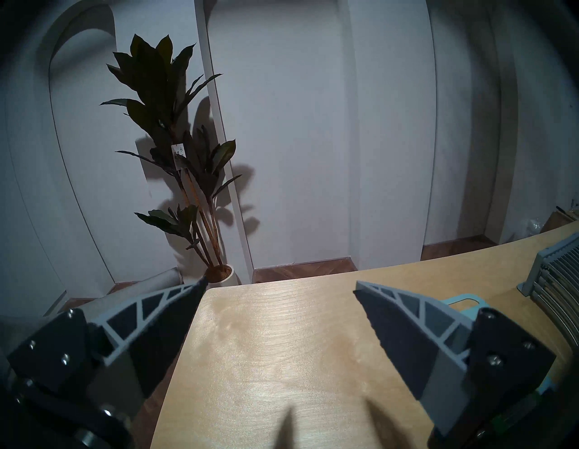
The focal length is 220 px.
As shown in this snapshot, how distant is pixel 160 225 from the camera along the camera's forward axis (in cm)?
112.3

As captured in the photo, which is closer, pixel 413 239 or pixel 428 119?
pixel 428 119

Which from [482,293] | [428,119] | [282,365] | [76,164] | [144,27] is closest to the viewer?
[282,365]

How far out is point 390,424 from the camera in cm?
19.9

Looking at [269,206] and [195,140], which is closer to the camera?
[195,140]

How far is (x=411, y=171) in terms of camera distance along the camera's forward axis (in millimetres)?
1315

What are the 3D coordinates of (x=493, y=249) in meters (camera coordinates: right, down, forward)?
(0.490, 0.063, 0.435)

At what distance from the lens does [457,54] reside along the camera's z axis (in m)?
1.17

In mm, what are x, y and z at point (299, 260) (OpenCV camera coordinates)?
(124, 306, 1794)

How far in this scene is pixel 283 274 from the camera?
1716mm

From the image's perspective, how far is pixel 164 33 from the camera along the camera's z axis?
957 mm

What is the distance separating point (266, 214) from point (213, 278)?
0.58 m

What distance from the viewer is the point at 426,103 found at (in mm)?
1151

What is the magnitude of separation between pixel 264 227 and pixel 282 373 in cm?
139.7

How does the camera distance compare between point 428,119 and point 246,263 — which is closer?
point 428,119

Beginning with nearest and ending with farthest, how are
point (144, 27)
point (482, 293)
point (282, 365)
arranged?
1. point (282, 365)
2. point (482, 293)
3. point (144, 27)

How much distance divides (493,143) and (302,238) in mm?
1704

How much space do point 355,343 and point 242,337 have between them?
177 mm

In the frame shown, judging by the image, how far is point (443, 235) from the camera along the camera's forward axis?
1.73m

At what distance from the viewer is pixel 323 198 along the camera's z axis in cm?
157.5

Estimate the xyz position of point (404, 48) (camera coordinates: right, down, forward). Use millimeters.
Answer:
(664, -965, 1029)

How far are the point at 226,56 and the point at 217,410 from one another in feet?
5.16

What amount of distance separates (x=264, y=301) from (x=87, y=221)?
1.96 metres
